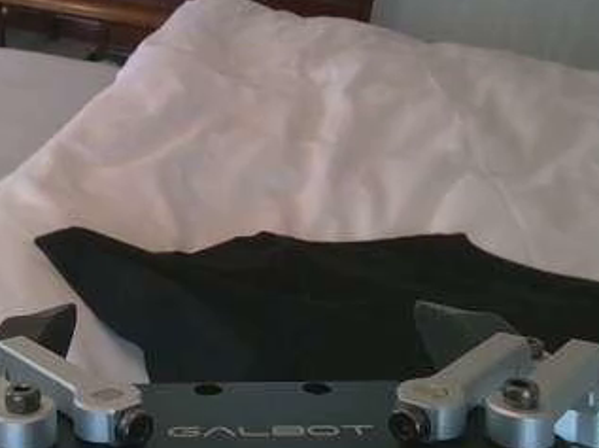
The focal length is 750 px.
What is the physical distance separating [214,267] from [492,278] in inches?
9.39

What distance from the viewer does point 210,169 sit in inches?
28.75

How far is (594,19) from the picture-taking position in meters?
3.635

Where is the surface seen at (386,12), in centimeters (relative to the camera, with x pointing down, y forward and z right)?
(-103.2, 361.2, 42.1)

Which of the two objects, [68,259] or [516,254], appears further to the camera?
[516,254]

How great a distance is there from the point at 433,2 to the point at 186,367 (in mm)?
3431

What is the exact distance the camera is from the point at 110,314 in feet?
1.467

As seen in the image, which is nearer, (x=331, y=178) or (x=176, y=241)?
(x=176, y=241)

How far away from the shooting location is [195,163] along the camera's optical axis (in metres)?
0.731

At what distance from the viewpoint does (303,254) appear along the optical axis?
607 millimetres

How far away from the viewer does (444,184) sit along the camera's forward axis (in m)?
0.819

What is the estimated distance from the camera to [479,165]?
0.898 meters

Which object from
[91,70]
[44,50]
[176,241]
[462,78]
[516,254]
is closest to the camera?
[176,241]

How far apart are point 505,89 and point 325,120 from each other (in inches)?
18.64

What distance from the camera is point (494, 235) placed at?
725 mm

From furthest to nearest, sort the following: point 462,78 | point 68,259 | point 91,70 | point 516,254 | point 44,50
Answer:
point 44,50
point 91,70
point 462,78
point 516,254
point 68,259

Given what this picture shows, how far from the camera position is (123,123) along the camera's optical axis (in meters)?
0.759

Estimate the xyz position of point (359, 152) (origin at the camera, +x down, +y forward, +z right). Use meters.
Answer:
(-0.084, 0.867, 0.068)

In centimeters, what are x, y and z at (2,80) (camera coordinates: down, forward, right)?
(-28.5, 140.8, -59.0)

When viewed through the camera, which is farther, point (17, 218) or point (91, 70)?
point (91, 70)

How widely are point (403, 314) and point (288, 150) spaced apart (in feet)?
1.044

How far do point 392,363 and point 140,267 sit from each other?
0.172 meters

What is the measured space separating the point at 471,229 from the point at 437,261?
0.099m
